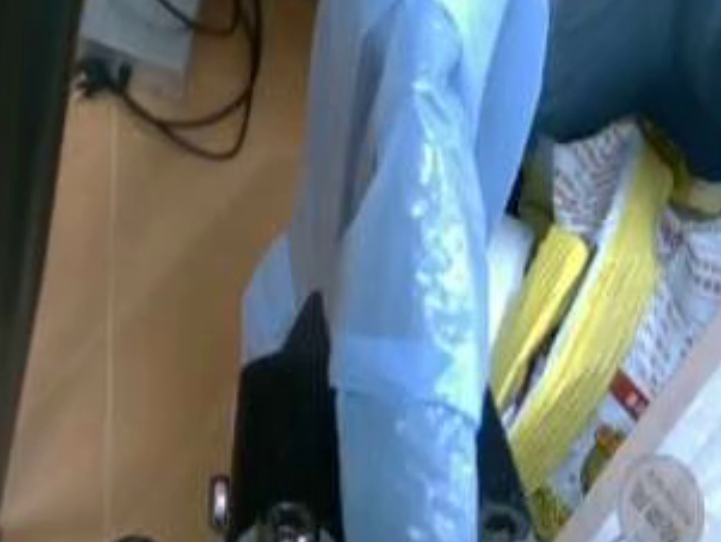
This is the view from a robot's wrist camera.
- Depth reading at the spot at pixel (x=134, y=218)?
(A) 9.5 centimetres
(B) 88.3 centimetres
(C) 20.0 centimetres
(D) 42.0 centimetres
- (B) 88.3 centimetres
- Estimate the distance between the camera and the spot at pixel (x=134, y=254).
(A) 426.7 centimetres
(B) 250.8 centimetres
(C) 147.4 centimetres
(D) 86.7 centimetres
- (D) 86.7 centimetres
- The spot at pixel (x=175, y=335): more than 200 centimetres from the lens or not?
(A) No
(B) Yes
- (A) No
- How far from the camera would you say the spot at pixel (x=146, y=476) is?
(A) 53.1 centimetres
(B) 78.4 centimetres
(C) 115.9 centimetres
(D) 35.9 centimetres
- (B) 78.4 centimetres
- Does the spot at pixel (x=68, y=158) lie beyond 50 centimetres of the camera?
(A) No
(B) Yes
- (B) Yes
